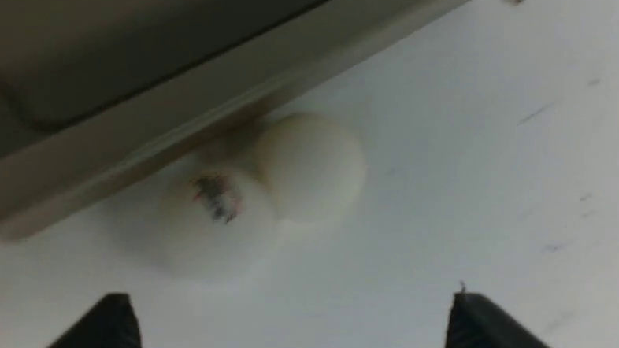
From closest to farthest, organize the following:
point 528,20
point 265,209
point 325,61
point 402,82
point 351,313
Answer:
1. point 325,61
2. point 265,209
3. point 351,313
4. point 402,82
5. point 528,20

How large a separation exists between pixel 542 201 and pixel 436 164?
0.04 m

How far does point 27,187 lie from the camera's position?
0.16 metres

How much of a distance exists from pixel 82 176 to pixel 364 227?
131 mm

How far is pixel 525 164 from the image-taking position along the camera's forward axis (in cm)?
29.5

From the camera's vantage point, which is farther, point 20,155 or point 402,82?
point 402,82

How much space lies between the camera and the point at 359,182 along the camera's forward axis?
0.816 feet

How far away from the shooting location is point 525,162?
0.970ft

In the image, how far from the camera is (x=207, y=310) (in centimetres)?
24.3

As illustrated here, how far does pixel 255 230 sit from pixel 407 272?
0.07 meters

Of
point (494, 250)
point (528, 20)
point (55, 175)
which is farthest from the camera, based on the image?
point (528, 20)

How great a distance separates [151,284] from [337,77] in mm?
117

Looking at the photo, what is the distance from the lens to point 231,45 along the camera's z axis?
11.79 inches

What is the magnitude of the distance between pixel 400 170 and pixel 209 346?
102 millimetres

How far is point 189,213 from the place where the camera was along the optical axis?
0.22 meters

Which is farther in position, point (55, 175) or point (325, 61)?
point (325, 61)

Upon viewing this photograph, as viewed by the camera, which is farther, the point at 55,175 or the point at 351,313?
the point at 351,313

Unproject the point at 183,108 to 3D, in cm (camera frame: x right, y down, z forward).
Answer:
(-3.1, -1.6, 17.3)

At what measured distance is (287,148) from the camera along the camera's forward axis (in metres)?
0.24

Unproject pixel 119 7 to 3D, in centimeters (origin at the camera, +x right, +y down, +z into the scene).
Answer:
(-8.1, -7.1, 29.9)

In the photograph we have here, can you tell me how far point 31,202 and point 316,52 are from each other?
81mm

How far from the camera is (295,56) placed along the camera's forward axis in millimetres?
187

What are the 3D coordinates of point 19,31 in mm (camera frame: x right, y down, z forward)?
(-117, -58, 284)
